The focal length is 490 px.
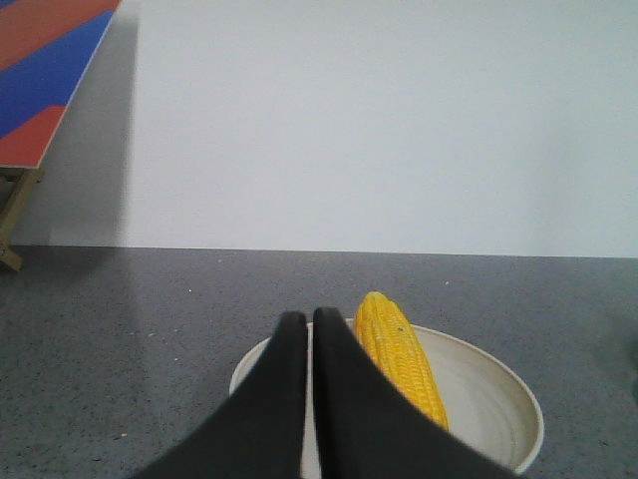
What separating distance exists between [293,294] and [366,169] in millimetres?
224

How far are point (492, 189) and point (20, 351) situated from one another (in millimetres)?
588

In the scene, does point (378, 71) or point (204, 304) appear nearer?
point (204, 304)

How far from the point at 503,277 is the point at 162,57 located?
499 millimetres

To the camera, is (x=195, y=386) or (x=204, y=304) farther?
(x=204, y=304)

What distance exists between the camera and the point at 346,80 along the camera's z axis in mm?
634

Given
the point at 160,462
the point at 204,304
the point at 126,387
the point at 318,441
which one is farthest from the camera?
the point at 204,304

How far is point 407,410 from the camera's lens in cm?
6.8

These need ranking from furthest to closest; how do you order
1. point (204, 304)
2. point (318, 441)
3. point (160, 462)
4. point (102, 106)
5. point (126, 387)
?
point (102, 106) > point (204, 304) > point (126, 387) > point (318, 441) > point (160, 462)

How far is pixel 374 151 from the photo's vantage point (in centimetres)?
66.1

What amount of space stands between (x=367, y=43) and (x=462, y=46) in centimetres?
12.2

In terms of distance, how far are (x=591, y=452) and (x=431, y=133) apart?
1.411ft

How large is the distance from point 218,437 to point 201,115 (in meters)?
0.605

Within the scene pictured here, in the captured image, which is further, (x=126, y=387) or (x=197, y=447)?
(x=126, y=387)

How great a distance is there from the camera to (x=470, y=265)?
643mm

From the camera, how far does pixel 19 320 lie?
1.480 feet

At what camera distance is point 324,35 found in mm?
617

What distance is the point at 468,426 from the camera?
325 millimetres

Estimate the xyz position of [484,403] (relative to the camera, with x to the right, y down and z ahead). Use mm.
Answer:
(124, 127, 343)

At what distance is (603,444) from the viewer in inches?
12.62

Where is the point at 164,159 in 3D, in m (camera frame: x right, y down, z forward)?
(-0.183, -0.079, 0.645)

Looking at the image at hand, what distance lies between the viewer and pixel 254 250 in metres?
0.668

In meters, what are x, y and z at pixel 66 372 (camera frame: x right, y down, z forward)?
(-0.180, 0.115, 0.376)
